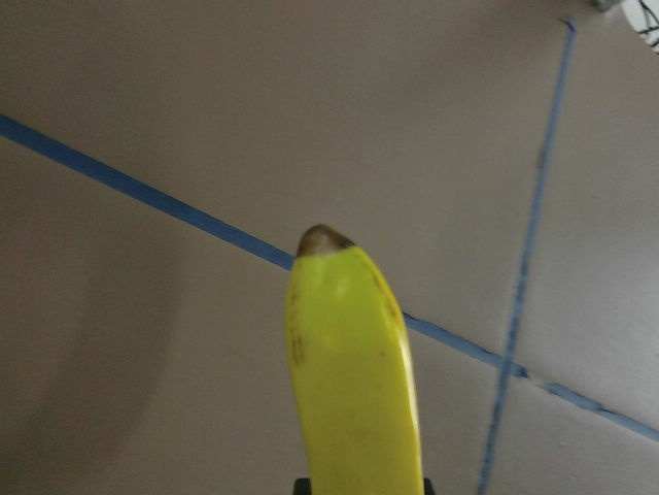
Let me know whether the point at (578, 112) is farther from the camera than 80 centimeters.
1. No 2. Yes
1
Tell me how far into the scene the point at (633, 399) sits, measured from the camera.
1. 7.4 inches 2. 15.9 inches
2
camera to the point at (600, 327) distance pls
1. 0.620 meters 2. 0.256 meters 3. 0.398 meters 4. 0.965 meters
3
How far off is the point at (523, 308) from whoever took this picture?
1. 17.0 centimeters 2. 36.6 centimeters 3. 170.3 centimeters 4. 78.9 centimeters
2
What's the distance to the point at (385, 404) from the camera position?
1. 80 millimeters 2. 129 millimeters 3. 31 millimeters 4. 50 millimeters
2
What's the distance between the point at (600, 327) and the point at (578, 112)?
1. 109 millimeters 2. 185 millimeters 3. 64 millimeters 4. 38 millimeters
2
